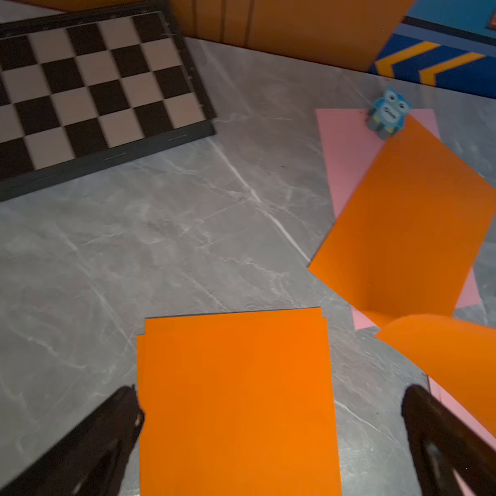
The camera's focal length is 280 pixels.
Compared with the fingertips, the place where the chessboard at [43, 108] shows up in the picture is higher.
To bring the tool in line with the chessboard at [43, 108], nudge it left.
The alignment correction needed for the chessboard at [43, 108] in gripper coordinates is 238 millimeters left and 76 millimeters up.
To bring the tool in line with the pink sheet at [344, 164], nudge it right.
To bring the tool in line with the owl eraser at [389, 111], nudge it right.
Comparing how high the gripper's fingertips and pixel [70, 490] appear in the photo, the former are higher.
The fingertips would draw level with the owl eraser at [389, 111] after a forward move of 389 millimeters.
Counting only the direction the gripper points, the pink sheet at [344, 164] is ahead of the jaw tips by 344 millimeters.
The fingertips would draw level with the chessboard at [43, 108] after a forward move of 255 millimeters.
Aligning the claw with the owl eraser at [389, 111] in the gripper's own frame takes 173 millimeters right and 66 millimeters up.
